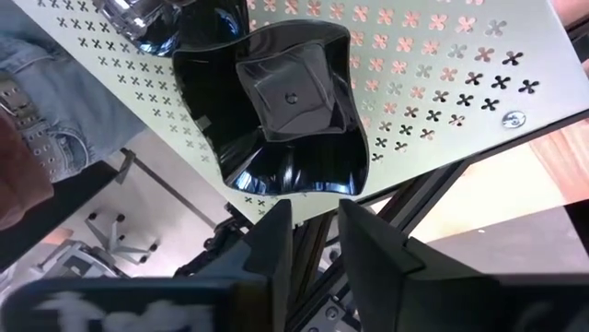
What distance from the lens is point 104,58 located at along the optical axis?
0.669 feet

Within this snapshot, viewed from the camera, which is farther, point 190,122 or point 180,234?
point 180,234

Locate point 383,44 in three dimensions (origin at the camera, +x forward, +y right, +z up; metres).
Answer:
(0.144, 0.043, 0.057)

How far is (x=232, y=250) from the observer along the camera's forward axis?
69 millimetres

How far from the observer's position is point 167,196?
214.6 cm

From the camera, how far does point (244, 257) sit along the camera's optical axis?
66 mm

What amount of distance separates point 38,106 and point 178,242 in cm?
224.8

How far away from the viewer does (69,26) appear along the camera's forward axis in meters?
0.195

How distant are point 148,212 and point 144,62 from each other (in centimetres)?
248.0

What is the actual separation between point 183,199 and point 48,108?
1685 mm

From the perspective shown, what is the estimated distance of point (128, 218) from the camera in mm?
2570

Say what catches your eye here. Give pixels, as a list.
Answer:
- wavy-rimmed plate (290,110)

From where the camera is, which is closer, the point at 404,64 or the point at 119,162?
the point at 404,64

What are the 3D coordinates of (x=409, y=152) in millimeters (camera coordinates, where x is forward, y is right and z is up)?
(175, 68, 7)

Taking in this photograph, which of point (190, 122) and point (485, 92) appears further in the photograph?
point (190, 122)

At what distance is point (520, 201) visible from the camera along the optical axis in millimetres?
340

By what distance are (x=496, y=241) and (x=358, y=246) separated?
1646mm

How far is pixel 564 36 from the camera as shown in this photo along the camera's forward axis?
4.70 inches
